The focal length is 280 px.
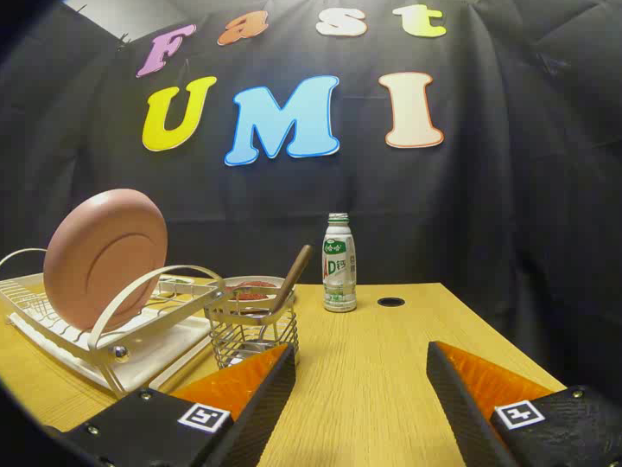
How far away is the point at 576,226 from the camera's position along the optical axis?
1.399 feet

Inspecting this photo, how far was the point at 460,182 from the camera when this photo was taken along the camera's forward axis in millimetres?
700

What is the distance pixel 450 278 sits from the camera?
70.5cm

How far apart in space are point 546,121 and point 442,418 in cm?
78.3

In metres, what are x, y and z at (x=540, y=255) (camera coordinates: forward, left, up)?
(0.547, -0.578, -0.065)

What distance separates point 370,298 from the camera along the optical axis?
55.6 centimetres

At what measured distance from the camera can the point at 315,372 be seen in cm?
27.0

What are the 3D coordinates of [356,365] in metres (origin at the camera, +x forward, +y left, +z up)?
(0.277, -0.044, -0.166)

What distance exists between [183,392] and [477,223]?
0.801 metres

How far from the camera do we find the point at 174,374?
245mm

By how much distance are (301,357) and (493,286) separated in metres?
0.657

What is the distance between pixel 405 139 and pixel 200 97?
0.698 meters

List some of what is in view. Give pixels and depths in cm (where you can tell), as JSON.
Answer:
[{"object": "basket", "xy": [253, 330]}, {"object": "spoon", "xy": [290, 278], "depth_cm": 31.9}, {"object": "dish rack", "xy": [89, 328]}, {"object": "plate", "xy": [104, 258]}]

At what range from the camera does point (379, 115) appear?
73.2cm

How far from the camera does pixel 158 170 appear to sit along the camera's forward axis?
0.823 metres

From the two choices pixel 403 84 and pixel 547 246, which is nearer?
pixel 547 246

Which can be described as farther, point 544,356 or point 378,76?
point 378,76
